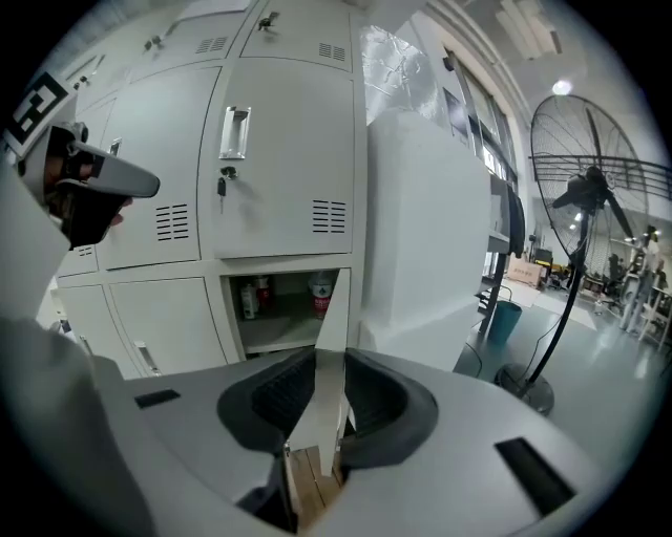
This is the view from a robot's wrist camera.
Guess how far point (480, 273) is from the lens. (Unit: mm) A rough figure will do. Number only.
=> 481
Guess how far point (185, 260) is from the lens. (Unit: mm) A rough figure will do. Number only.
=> 221
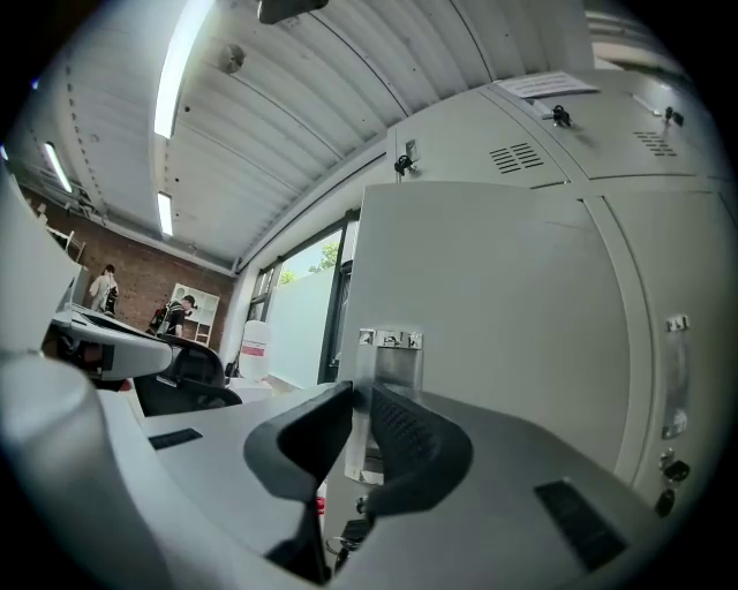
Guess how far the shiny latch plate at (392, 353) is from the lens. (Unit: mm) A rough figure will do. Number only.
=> 120
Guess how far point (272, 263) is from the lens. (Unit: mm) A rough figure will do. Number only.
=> 2942
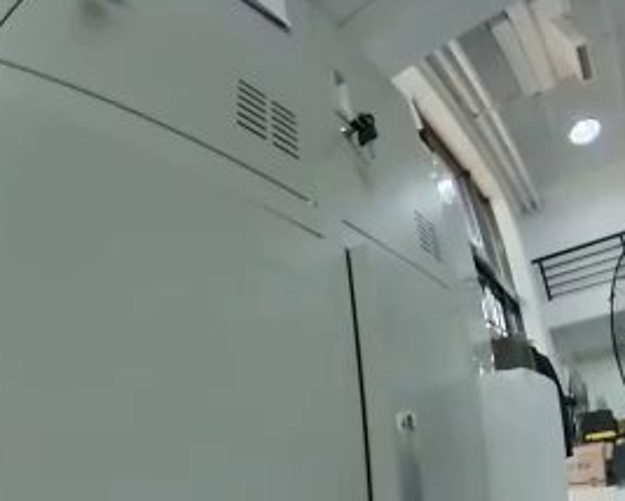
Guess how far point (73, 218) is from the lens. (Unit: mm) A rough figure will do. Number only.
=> 152
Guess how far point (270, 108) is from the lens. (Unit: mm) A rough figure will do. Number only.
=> 321
